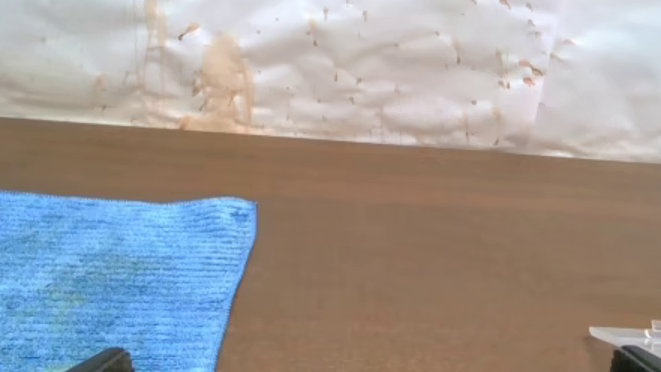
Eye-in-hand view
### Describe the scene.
A brown, wood-like surface fills most of the view, with a blue cloth lying on its left side. Behind it is a wrinkled white covering with brown stains and drips. Dark gripper tips show at the bottom edge, and a clear or pale object is partly visible at the lower right.

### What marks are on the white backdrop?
It has brown splatters, drips and stains.

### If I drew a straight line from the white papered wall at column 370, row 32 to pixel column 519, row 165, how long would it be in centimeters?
24.1 cm

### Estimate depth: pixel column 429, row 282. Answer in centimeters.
38.2 cm

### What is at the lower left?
It is a blue ribbed cloth, with a dark gripper tip in front of it.

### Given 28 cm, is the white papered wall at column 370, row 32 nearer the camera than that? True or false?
false

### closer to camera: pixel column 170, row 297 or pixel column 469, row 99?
pixel column 170, row 297

